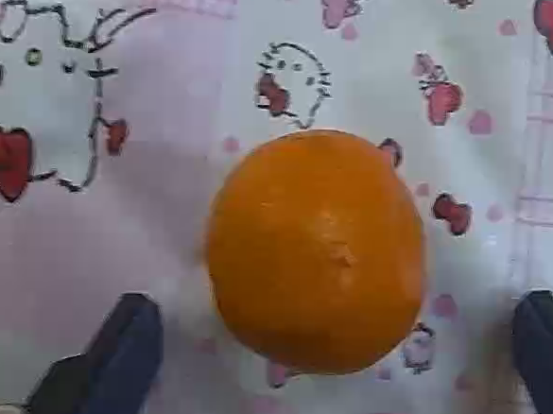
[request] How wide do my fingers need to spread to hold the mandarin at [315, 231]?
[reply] about 4 cm
